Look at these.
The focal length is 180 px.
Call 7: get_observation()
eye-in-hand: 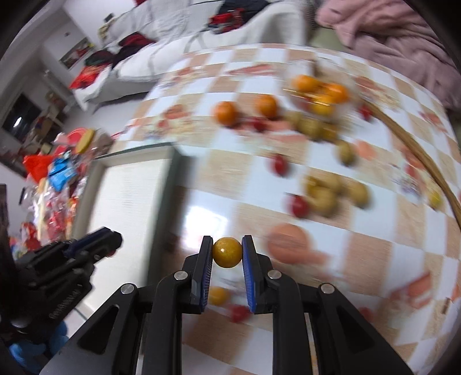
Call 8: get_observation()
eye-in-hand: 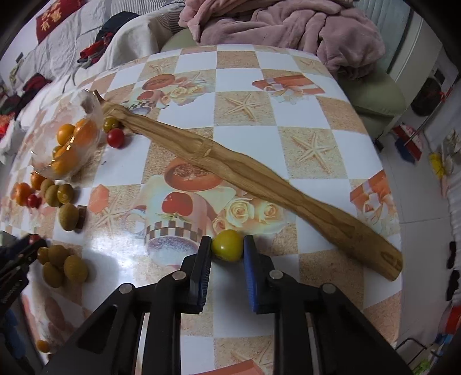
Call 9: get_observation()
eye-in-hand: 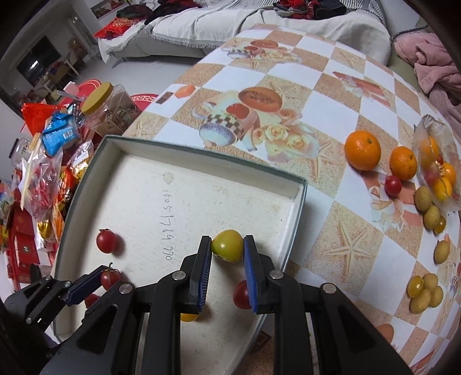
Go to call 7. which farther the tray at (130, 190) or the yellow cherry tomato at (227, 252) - The tray.
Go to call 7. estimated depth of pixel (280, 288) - 6.3 centimeters.
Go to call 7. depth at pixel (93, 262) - 11.7 centimeters.
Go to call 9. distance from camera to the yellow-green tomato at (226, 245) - 10.8 centimeters.
